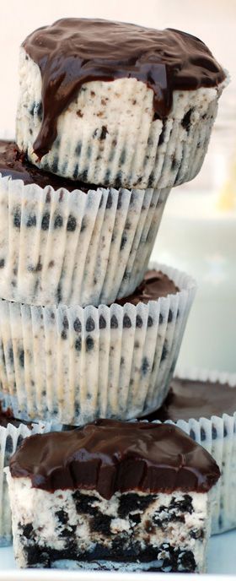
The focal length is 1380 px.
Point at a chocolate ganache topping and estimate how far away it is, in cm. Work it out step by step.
Location: (116, 458)
Edges: (12, 457), (216, 464)
Apparent size = √((216 - 12)² + (464 - 457)²) = 204 px
Real size ≈ 6.2 cm
Depth = focal length × real size / apparent size = 1380 × 6.2 / 204 = 41.9 cm
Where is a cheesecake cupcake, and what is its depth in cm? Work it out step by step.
Location: (112, 499)
Edges: (11, 499), (210, 499)
Apparent size = 210 - 11 = 199 px
Real size ≈ 6.0 cm
Depth = focal length × real size / apparent size = 1380 × 6.0 / 199 = 41.6 cm
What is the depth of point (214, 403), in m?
0.499
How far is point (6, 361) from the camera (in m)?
0.476
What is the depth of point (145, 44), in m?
0.439
